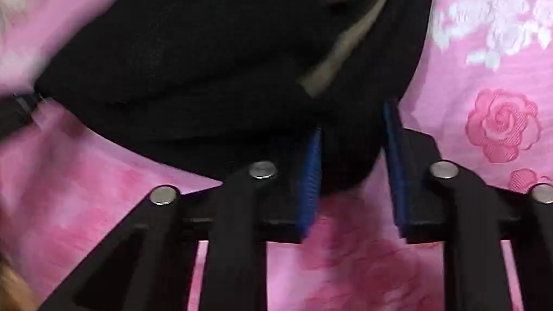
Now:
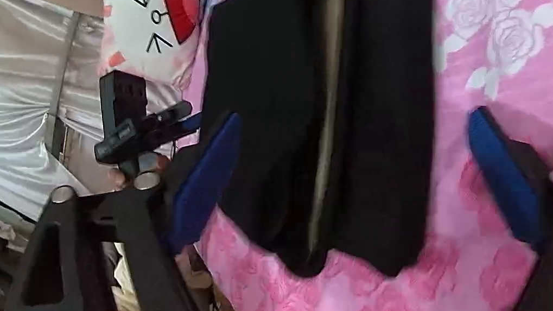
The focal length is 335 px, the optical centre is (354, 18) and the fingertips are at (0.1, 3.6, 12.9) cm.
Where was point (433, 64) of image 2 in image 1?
[433, 43]
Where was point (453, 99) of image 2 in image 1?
[455, 68]
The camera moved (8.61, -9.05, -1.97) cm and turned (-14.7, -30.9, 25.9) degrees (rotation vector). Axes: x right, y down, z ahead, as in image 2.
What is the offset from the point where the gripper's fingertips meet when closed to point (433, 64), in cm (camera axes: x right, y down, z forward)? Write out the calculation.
Same point in image 1: (433, 43)
Lens distortion: small
With the camera's turn undone = (433, 43) rotated by (14.7, 30.9, -25.9) degrees = (661, -155)
Parallax in x = 661 - 433 = 228 px
Pixels from centre = 661 - 354 = 307 px
Depth = (focal length * move right - pixels from centre * move ahead) / parallax = (335 * 8.61 - 307 * (-1.97)) / 228 = (2884.35 - (-604.79)) / 228 = 3489.14 / 228 = 15.3 cm
Right of the camera = (x - centre x) * depth / focal length = (433 - 354) * 15.3 / 335 = 3.6 cm
Down from the camera = (y - centre y) * depth / focal length = (64 - 18) * 15.3 / 335 = 2.1 cm
Offset = (right, down, depth) - fingertips = (3.6, 2.1, 15.3) - (0.1, 3.6, 12.9) = (3.5, -1.5, 2.4) cm
Is that point where the fingertips would close? no
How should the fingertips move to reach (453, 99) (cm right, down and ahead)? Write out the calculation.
Same point in image 1: (455, 68)
Lens distortion: small
With the camera's turn undone = (455, 68) rotated by (14.7, 30.9, -25.9) degrees = (715, -141)
Parallax in x = 715 - 453 = 262 px
Pixels from centre = 715 - 354 = 361 px
Depth = (focal length * move right - pixels from centre * move ahead) / parallax = (335 * 8.61 - 361 * (-1.97)) / 262 = (2884.35 - (-711.17)) / 262 = 3595.52 / 262 = 13.7 cm
Right of the camera ≈ 4.3 cm
Down from the camera ≈ 3.5 cm
Offset = (right, down, depth) - fingertips = (4.3, 3.5, 13.7) - (0.1, 3.6, 12.9) = (4.2, -0.1, 0.8) cm
Is that point where the fingertips would close? maybe
